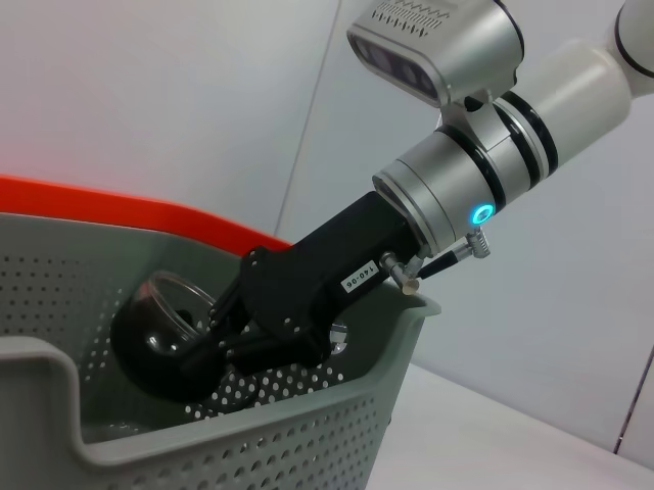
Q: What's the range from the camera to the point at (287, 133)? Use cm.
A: roughly 65 centimetres
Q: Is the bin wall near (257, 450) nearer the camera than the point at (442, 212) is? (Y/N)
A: Y
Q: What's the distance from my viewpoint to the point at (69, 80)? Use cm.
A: roughly 42 centimetres
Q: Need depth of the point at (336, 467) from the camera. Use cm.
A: roughly 33 centimetres
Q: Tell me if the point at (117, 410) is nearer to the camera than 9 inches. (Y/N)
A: N
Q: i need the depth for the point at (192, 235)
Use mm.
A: roughly 507 millimetres
